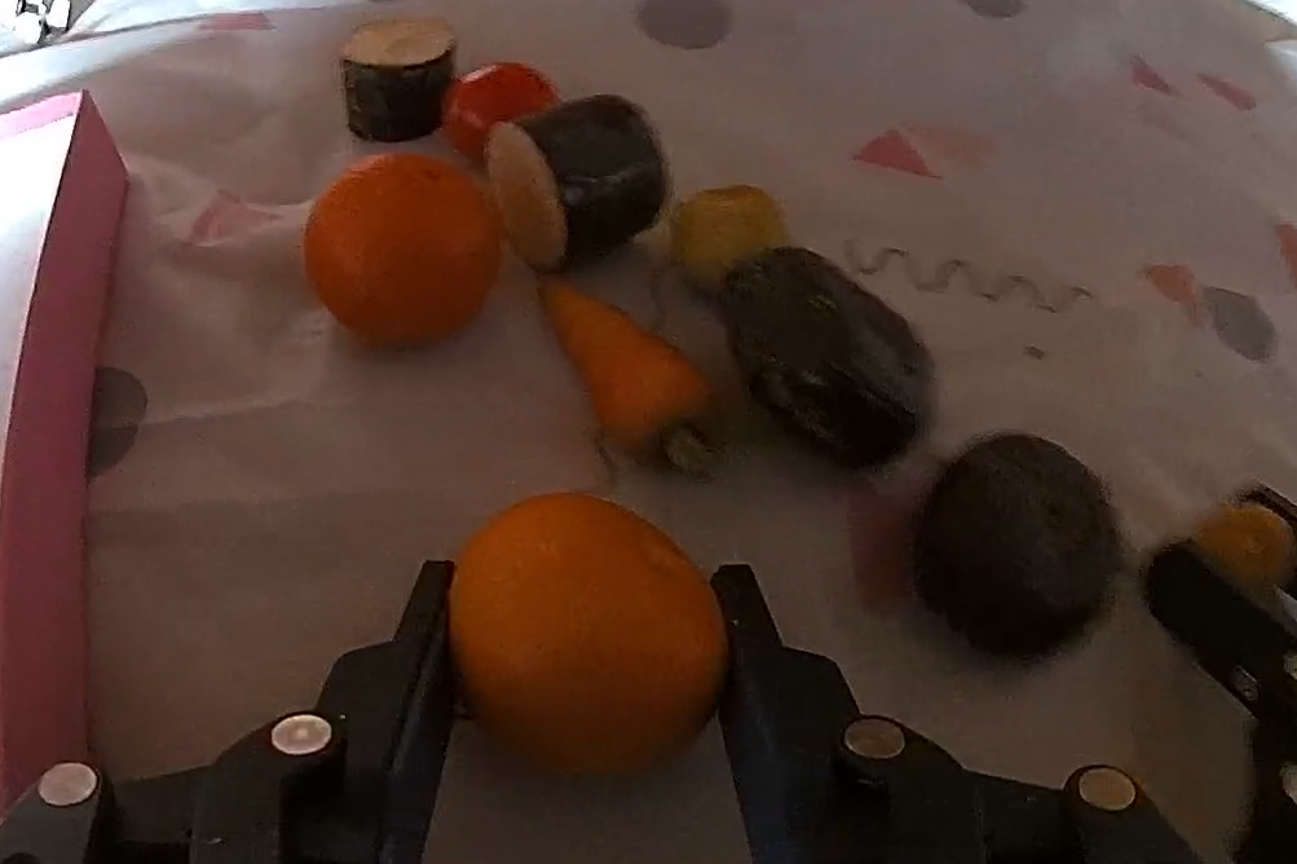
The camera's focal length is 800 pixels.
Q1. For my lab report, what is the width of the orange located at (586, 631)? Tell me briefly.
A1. To grasp the orange located at (586, 631), the gripper must open about 0.035 meters.

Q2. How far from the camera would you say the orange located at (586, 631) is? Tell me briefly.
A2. Measured from the camera, the orange located at (586, 631) is 0.092 meters away.

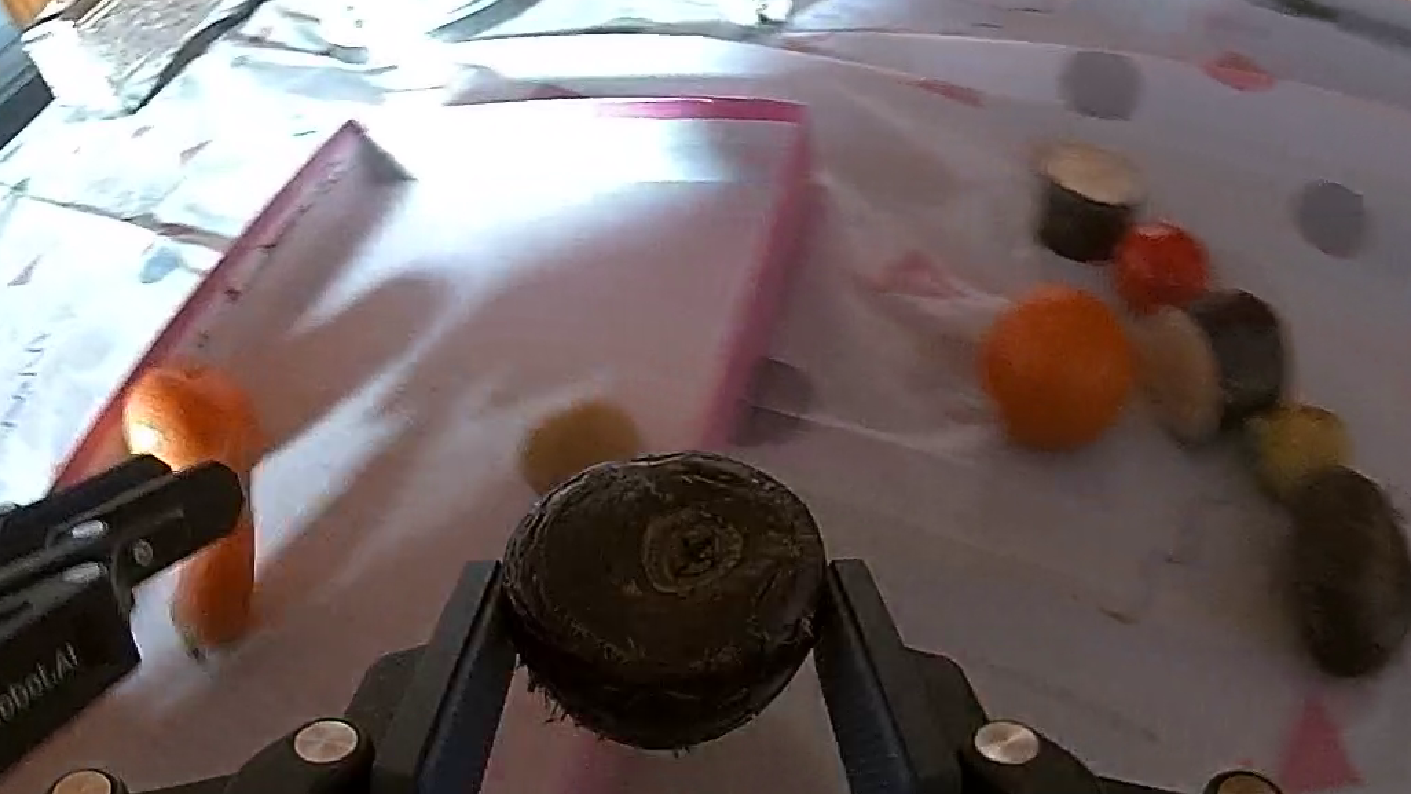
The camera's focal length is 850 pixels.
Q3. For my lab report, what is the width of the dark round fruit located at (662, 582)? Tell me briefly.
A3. To grasp the dark round fruit located at (662, 582), the gripper must open about 0.040 meters.

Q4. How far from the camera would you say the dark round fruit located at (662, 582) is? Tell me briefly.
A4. Measured from the camera, the dark round fruit located at (662, 582) is 0.104 meters away.

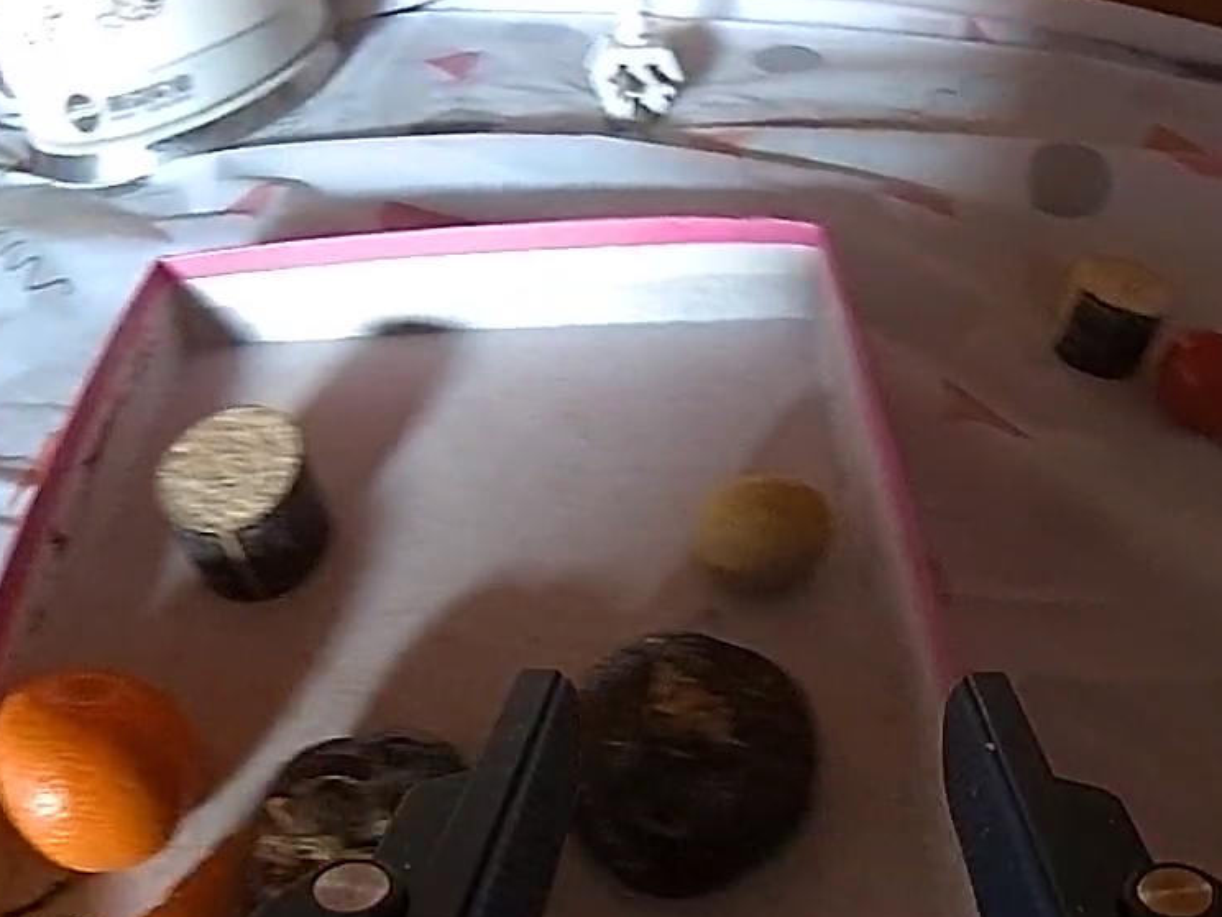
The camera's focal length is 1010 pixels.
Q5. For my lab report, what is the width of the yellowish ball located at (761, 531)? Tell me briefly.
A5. To grasp the yellowish ball located at (761, 531), the gripper must open about 0.026 meters.

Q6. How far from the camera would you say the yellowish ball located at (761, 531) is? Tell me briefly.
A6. Measured from the camera, the yellowish ball located at (761, 531) is 0.203 meters away.

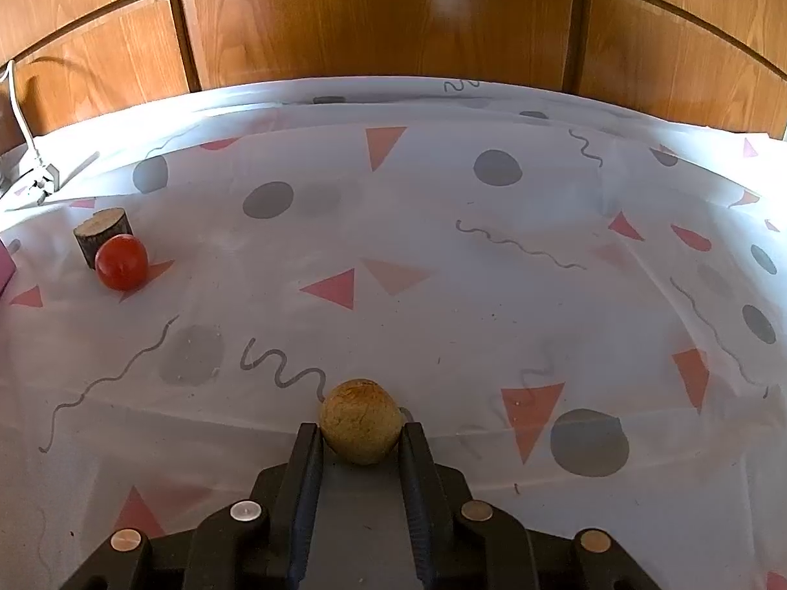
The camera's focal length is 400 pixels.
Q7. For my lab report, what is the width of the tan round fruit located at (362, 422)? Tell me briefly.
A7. To grasp the tan round fruit located at (362, 422), the gripper must open about 0.025 meters.

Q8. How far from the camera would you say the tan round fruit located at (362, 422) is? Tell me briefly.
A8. Measured from the camera, the tan round fruit located at (362, 422) is 0.111 meters away.

